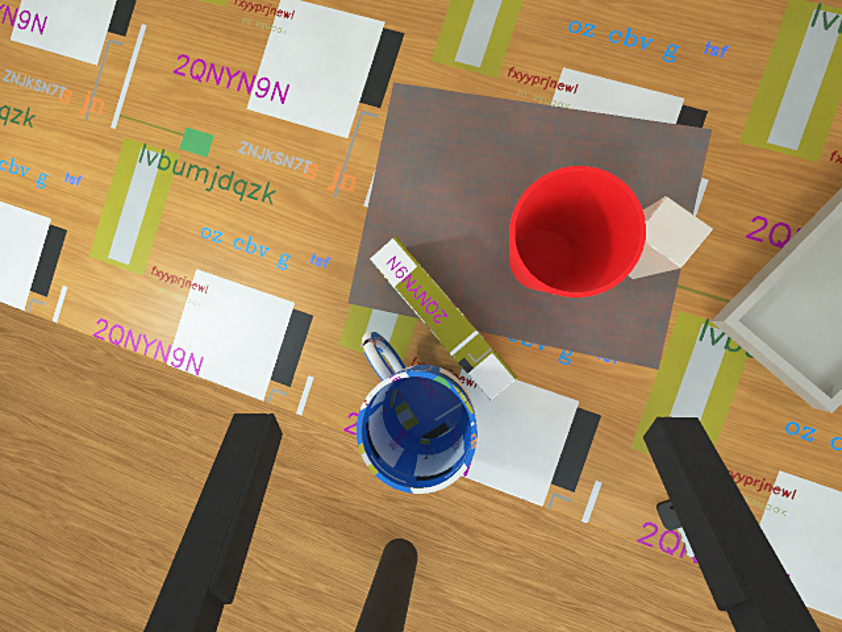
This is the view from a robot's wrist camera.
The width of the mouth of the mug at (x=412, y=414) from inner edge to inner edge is 7 cm.
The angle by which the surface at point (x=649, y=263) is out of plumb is 0 degrees.
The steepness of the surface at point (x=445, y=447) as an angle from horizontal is 82 degrees.
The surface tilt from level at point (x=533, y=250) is 0 degrees.
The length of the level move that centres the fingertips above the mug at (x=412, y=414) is 6 cm.
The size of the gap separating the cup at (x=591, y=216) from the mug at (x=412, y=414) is 8 cm.
